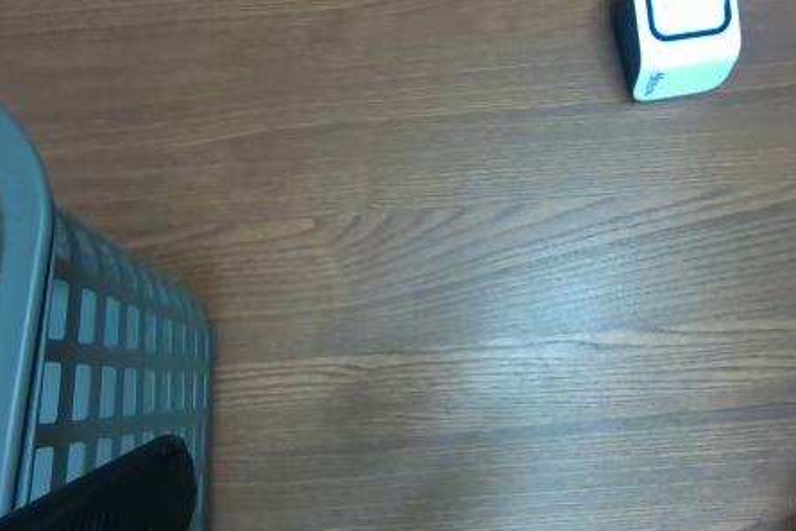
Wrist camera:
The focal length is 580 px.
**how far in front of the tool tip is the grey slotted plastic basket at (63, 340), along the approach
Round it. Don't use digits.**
fifteen centimetres

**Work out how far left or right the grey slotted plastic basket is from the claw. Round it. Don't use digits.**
left by nineteen centimetres

